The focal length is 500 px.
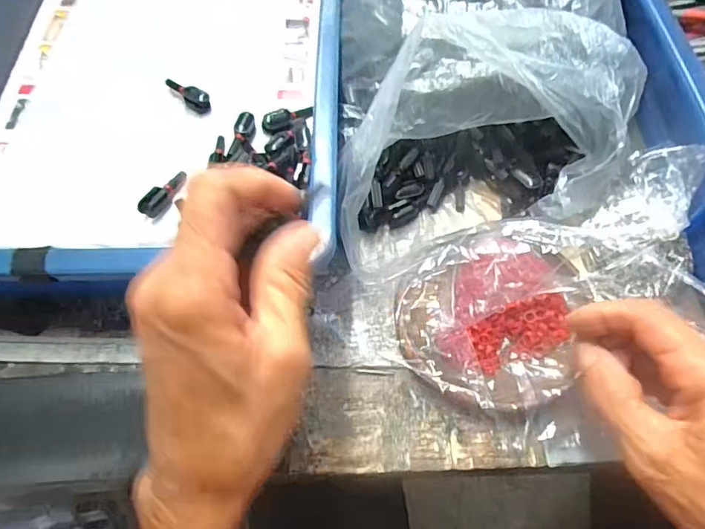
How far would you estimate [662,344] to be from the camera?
0.211 m

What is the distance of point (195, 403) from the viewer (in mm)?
159

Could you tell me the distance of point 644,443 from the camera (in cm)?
20.2

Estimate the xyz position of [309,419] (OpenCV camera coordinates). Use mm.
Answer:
(-25, 89, 288)

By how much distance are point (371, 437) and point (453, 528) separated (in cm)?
64.1

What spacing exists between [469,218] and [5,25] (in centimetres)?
40.3

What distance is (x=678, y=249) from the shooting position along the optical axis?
299 millimetres

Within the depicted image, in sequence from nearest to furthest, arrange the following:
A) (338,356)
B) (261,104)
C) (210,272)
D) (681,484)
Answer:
(210,272)
(681,484)
(338,356)
(261,104)

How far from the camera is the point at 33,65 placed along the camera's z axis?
41.3 centimetres

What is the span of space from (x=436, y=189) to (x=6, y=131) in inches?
12.89

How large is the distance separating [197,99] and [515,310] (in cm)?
27.8

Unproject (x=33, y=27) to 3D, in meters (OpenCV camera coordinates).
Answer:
(-0.276, -0.205, 0.431)

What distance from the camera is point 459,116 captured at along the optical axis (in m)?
0.313

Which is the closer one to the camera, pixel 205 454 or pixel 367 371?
pixel 205 454

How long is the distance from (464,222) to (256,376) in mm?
222

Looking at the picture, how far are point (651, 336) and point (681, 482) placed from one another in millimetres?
57

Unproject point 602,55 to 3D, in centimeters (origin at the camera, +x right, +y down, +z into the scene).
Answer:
(15.1, -12.7, 30.2)

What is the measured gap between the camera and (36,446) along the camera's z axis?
27.9 centimetres

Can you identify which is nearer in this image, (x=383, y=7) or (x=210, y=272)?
(x=210, y=272)

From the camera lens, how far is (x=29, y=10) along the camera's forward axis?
17.19 inches

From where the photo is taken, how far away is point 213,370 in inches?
6.14

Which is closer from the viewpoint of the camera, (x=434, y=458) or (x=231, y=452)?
(x=231, y=452)

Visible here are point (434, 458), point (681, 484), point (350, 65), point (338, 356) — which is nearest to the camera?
point (681, 484)
